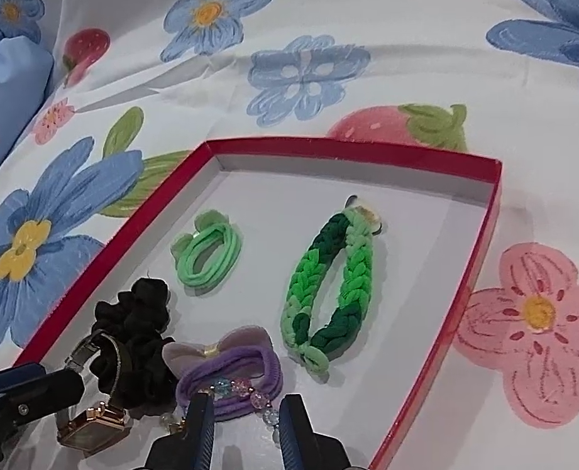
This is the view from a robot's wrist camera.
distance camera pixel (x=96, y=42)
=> The depth is 47.4 cm.
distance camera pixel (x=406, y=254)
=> The depth is 18.0 cm.
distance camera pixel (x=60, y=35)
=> The depth is 48.2 cm.
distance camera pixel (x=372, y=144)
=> The depth is 20.9 cm.
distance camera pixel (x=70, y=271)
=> The depth is 25.8 cm.
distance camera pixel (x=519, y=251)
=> The depth is 15.9 cm.
